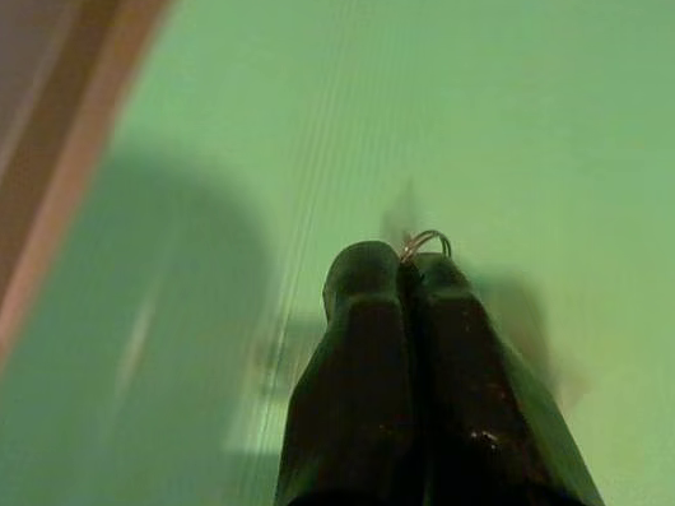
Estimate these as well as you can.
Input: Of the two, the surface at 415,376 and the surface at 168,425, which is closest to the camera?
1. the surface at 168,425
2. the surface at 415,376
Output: 2.
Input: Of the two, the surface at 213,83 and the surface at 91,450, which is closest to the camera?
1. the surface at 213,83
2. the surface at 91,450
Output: 2.
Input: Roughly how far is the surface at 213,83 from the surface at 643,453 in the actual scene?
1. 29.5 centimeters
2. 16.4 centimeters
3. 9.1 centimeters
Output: 2.
